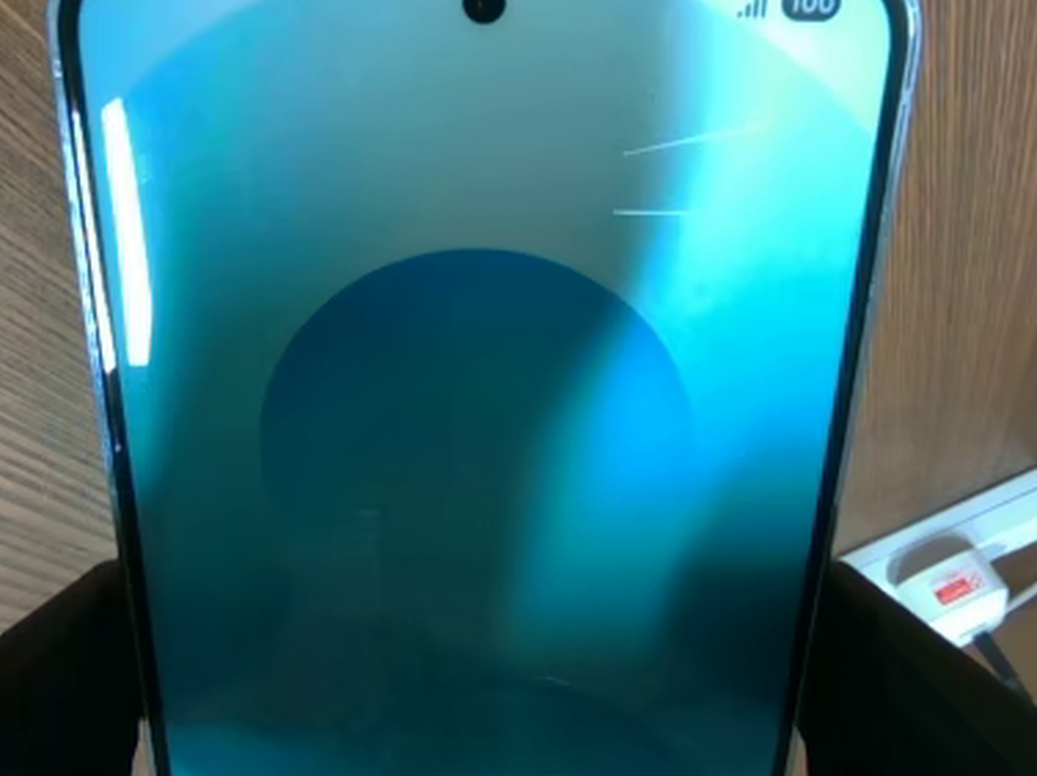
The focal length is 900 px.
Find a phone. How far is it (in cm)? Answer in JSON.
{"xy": [485, 163], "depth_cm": 7.4}
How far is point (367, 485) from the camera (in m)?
0.08
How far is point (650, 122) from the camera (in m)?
0.07
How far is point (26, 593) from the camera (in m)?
0.26
